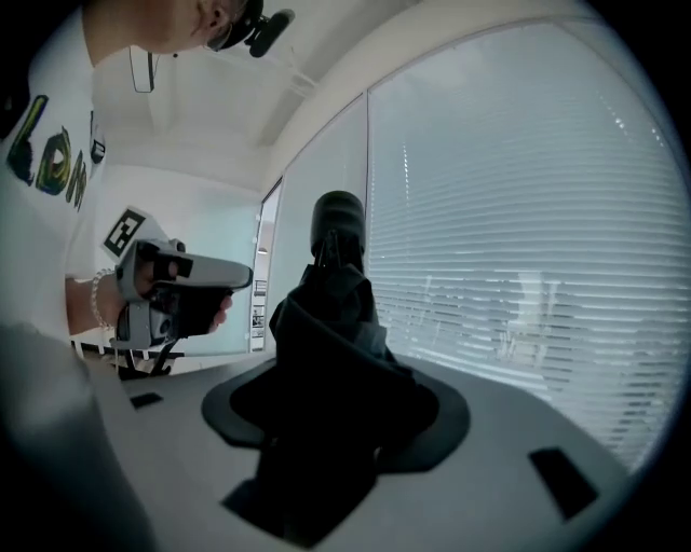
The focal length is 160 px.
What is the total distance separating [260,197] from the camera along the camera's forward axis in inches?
87.91

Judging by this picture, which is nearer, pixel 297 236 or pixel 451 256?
pixel 451 256

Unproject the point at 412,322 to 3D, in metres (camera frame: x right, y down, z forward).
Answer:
(0.215, 0.151, 0.474)

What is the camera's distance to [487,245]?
0.334 metres

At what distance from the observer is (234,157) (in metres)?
2.016

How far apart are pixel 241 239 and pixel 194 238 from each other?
655 millimetres

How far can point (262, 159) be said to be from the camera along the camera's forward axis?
226.2 cm

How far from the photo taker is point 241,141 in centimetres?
204.3

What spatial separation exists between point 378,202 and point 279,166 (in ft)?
5.807

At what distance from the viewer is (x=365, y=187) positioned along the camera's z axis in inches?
26.49

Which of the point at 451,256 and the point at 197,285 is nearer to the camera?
the point at 197,285

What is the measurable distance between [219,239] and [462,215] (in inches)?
101.56

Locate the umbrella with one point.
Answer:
(335, 325)

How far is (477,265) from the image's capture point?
1.151ft

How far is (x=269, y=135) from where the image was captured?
2064 millimetres

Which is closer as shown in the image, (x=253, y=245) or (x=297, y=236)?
(x=297, y=236)

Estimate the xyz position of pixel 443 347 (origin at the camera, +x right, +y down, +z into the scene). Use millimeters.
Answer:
(280, 207, 395)

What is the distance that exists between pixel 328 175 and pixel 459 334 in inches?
39.92
